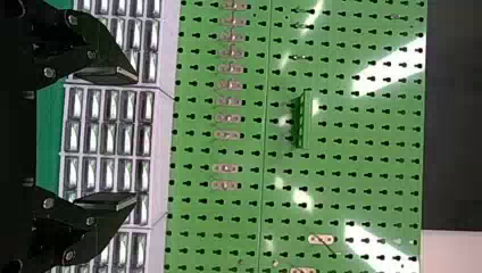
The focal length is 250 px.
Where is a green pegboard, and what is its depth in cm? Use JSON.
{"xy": [326, 176], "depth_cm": 74.8}
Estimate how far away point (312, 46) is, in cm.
75.9
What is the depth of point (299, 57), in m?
0.764
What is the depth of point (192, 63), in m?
0.747
